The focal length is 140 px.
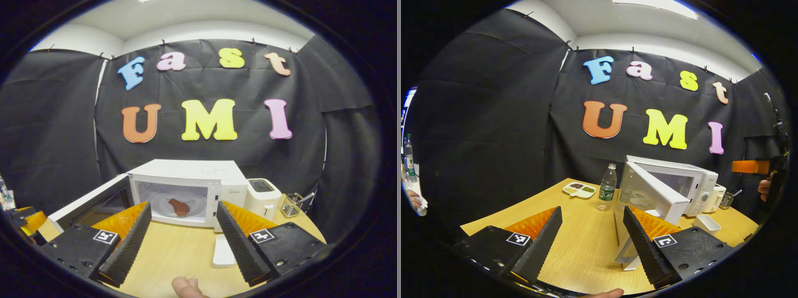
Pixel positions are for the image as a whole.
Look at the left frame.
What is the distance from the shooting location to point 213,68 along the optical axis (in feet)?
2.624

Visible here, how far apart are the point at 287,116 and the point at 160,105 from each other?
878 millimetres

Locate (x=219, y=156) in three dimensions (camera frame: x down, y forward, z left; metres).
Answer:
(0.055, 0.838, -0.134)

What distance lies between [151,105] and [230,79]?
1.942ft

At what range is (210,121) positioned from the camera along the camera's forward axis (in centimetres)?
83.5

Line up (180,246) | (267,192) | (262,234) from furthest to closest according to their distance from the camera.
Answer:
(267,192) → (180,246) → (262,234)

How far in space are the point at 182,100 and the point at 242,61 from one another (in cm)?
58.6

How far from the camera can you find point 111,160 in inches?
32.34

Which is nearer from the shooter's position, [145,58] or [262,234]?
[262,234]

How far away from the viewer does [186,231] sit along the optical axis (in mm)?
426

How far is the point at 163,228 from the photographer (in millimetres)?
432

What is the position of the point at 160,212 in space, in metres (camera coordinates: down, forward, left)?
(0.309, 0.489, 0.153)

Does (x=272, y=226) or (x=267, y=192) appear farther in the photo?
(x=267, y=192)

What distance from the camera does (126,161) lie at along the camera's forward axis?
2.706 feet

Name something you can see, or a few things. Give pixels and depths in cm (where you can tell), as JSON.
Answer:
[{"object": "wire basket", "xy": [291, 205]}, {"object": "door", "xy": [86, 205], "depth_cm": 23.5}, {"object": "glass turntable", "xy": [160, 205]}, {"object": "small white tray", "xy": [223, 251]}, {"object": "toaster", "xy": [262, 192], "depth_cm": 45.8}, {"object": "wooden counter", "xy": [177, 252], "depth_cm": 29.9}]

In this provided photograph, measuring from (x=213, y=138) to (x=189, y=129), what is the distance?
0.546 ft

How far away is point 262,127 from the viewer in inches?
30.59

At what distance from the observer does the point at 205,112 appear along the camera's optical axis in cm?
83.6
